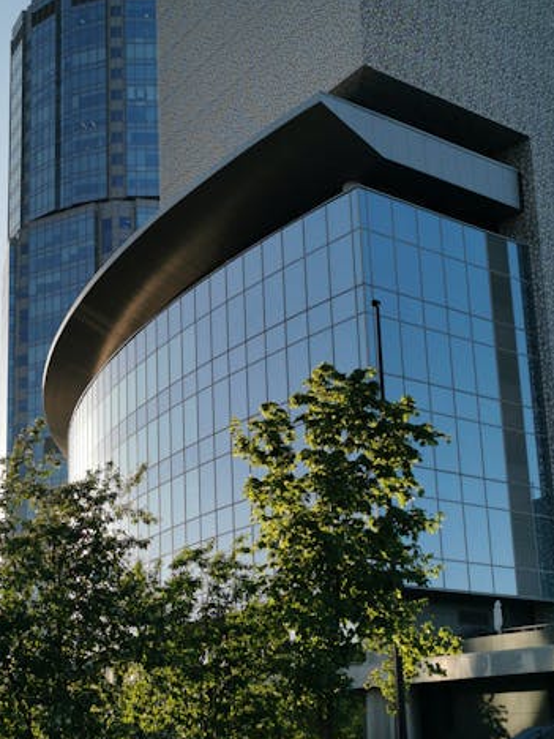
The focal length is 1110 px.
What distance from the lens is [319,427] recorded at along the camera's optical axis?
65.5 ft

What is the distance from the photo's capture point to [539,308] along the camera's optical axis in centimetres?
5564

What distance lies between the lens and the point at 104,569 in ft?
62.8

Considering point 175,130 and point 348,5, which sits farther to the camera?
point 175,130

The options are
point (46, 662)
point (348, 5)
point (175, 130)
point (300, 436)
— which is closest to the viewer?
point (46, 662)

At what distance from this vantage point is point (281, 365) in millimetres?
52349

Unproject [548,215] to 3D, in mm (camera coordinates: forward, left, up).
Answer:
(57768, -13581, 7645)

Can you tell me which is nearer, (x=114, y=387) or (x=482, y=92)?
(x=482, y=92)

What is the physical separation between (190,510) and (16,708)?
1585 inches

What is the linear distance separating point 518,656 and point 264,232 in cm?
2703

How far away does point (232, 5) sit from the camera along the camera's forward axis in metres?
65.4

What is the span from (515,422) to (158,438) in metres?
20.9

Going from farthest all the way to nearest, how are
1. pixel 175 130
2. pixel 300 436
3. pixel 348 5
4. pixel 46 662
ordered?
pixel 175 130
pixel 348 5
pixel 300 436
pixel 46 662

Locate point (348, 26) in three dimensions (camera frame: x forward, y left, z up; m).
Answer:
(53.64, -3.23, 15.95)

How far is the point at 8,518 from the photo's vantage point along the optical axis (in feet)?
63.5

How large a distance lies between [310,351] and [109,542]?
31688mm

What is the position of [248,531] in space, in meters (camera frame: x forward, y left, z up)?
(51.45, 1.34, -7.58)

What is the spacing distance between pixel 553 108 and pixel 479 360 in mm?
16228

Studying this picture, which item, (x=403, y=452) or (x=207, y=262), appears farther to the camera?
(x=207, y=262)

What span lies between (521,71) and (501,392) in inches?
694

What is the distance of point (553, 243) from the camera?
57.3 metres

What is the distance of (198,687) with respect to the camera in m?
20.8

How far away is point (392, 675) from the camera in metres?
29.2
